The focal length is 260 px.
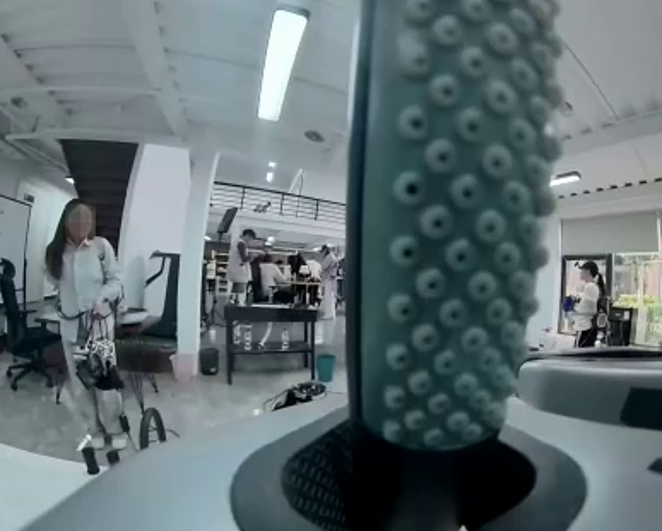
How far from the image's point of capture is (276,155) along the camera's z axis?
10.435 feet

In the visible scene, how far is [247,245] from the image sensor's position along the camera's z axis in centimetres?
422.5

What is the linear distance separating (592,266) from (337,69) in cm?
304.7

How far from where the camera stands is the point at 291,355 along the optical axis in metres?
3.526

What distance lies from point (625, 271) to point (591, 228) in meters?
0.960

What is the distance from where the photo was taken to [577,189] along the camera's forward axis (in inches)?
110.66

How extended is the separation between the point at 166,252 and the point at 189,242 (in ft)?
2.164

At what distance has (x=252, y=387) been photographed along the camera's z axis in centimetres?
265.9

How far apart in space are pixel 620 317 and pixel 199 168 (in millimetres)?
5637

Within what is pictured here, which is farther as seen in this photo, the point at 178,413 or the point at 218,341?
the point at 218,341

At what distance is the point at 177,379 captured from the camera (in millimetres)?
2697

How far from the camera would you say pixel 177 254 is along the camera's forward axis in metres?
3.283

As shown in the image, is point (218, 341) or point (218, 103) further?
point (218, 341)

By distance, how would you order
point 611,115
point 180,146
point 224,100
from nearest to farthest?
point 611,115
point 224,100
point 180,146

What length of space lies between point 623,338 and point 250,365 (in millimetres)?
5015

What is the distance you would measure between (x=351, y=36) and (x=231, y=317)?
8.788 feet

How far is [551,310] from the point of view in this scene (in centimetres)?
356.8

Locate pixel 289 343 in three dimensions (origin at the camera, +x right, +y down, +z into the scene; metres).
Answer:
(-0.510, 0.925, 3.107)

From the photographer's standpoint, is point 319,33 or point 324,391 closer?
point 319,33

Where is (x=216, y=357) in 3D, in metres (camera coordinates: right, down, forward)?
(-1.397, 1.067, 3.026)

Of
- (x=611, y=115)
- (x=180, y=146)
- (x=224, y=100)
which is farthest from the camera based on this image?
(x=180, y=146)

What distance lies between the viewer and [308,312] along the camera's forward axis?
2918 mm

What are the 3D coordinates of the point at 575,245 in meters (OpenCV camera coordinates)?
(4.265, -0.386, 3.277)
